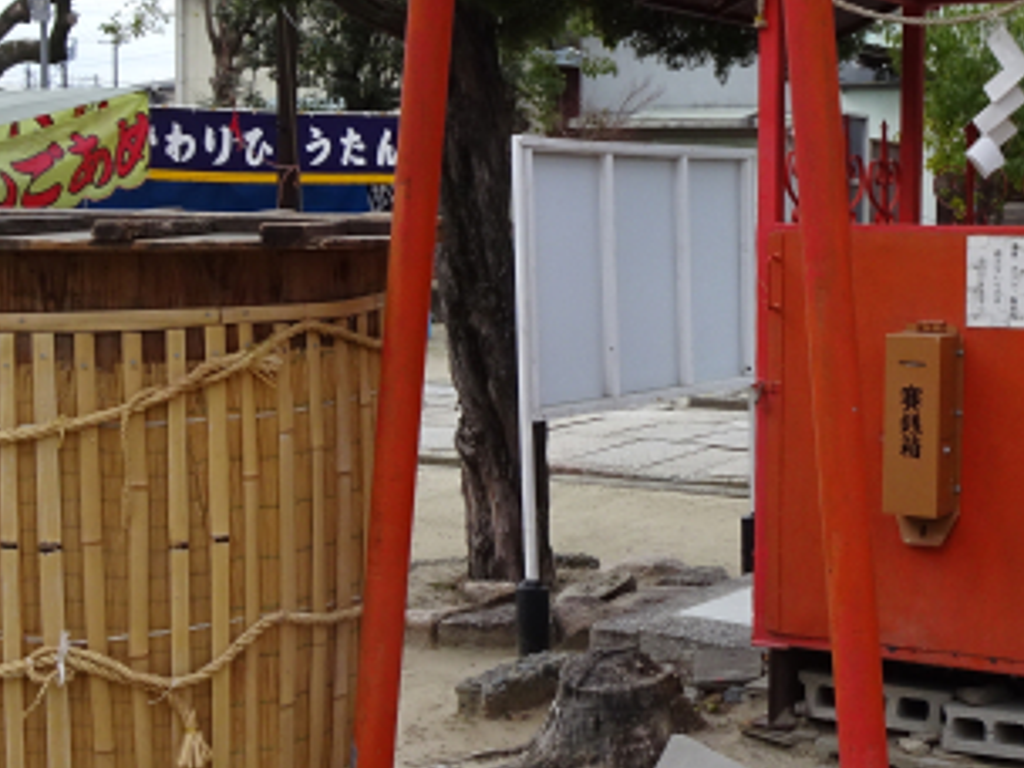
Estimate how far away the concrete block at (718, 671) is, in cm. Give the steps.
Edge pixels: (683, 664), (762, 664)
Physical size ≈ 27.1 cm
Size in the image = 762 - 683 = 79 px
Focal length ≈ 1740 px
Depth = focal length × physical size / size in the image = 1740 × 27.1 / 79 = 596.9 cm
